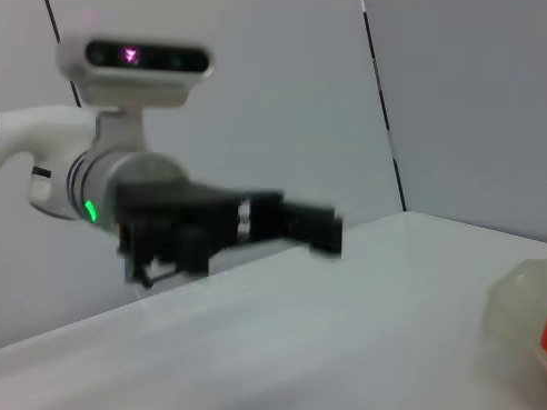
Farther one, point column 73, row 320 or point column 58, row 377? Tell me briefly.
Point column 73, row 320, I'd say.
Work out how far point column 524, row 303 is from point column 438, row 1. Tell me briefly.
Roughly 420 mm in a straight line.
When you look at this photo, can you tell me which of the two, point column 483, row 196 or point column 524, row 303, is positioned farther away from the camera that took it? Tell me briefly.
I'd go with point column 483, row 196.
Using depth, how far is point column 73, row 320 from point column 268, row 262? Tell me briefly.
Straight line: 257 mm.
